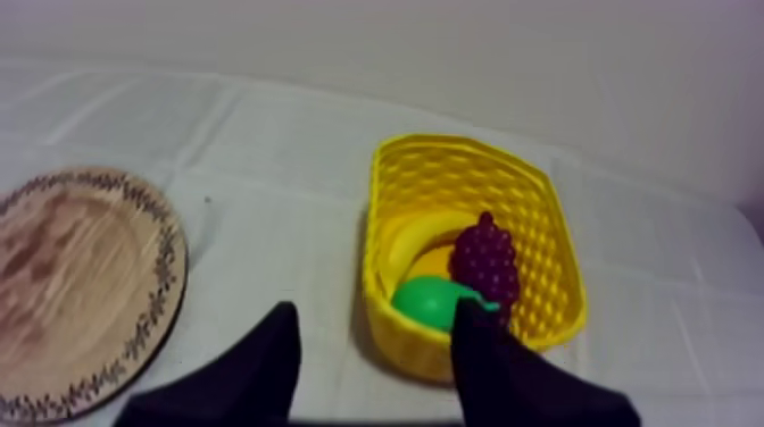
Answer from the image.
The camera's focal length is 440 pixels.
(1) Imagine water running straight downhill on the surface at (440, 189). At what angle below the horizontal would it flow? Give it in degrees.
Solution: 78°.
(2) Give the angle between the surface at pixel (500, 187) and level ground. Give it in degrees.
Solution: 80°.
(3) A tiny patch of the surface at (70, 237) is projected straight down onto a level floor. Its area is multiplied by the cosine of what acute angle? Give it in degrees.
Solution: 2°.
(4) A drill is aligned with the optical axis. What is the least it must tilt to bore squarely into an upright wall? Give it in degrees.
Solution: 47°.
